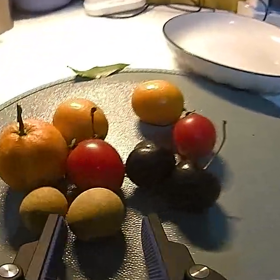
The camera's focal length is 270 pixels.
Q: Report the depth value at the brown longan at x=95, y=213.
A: Looks like 118 mm.
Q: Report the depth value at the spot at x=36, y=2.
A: Looks like 396 mm.
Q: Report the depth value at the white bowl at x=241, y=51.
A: Looks like 286 mm.
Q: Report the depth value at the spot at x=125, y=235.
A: Looks like 132 mm.
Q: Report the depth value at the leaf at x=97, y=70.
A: Looks like 258 mm.
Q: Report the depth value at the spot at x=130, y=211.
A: Looks like 143 mm.
